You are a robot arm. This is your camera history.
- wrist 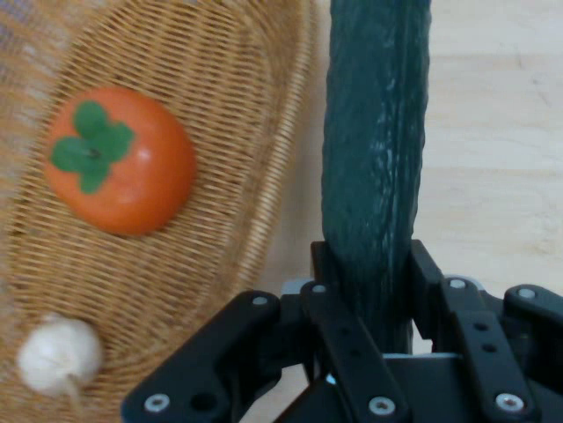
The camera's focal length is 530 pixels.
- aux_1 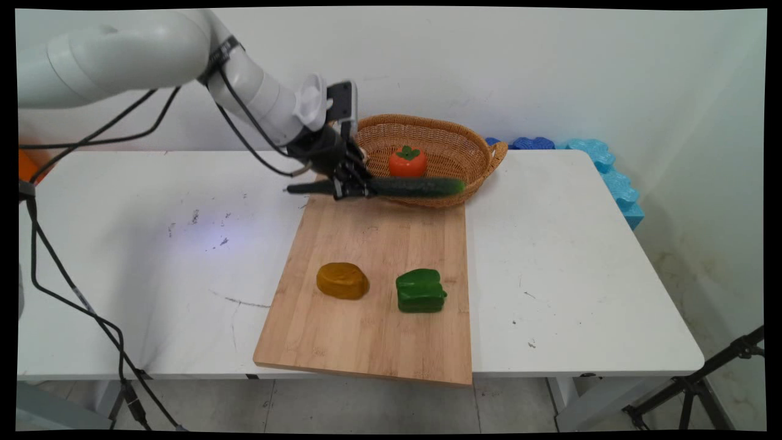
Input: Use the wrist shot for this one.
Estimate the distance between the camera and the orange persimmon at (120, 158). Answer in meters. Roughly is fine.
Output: 0.30 metres
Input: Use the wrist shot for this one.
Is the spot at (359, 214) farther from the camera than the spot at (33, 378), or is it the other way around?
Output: The spot at (33, 378)
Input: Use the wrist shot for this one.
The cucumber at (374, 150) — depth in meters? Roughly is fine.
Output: 0.17 metres
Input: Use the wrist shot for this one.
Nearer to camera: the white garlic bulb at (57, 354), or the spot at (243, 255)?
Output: The spot at (243, 255)
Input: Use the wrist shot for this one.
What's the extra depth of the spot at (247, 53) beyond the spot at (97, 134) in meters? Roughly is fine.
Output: 0.05 metres
